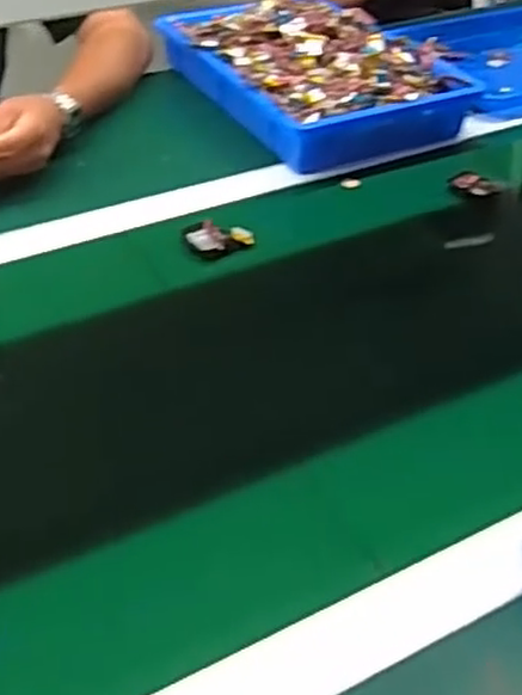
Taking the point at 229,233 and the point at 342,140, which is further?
the point at 342,140

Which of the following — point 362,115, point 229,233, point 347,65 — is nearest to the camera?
point 229,233

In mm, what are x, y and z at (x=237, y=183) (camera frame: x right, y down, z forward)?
(-24, -166, 808)

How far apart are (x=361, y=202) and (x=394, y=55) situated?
20.6 centimetres

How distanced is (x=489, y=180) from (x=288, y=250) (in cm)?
24.0

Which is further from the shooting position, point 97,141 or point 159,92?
point 159,92

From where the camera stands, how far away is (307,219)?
30.84 inches

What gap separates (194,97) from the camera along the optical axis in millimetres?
990

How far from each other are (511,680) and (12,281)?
0.46 metres

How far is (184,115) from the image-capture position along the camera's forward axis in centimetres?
95.4

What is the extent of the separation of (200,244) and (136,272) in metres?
0.07

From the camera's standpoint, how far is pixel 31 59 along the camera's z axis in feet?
3.40

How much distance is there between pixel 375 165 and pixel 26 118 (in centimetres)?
36.2

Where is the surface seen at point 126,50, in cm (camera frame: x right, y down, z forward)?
(-16.1, -35.7, 93.3)

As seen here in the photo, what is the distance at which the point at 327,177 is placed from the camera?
0.83 meters

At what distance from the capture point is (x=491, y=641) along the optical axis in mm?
469

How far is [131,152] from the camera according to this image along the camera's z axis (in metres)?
0.88

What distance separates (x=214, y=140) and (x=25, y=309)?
35.6 cm

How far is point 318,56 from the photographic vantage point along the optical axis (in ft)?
3.03

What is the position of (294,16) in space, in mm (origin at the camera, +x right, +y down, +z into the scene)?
(41, -396, 937)

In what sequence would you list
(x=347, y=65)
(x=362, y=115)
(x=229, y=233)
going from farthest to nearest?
1. (x=347, y=65)
2. (x=362, y=115)
3. (x=229, y=233)

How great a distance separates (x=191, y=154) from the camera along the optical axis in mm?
881

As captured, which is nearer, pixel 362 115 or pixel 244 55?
pixel 362 115
